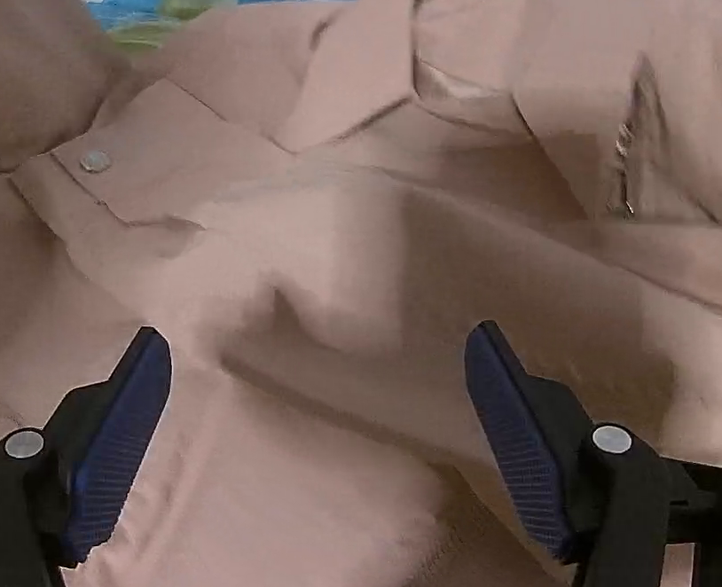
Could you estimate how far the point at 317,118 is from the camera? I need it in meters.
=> 0.243 m
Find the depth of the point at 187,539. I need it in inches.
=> 6.9 in
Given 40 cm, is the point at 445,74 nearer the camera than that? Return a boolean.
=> true
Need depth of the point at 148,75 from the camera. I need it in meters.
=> 0.263 m
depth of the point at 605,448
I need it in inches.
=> 3.2 in
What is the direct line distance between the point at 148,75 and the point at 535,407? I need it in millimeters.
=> 262 mm
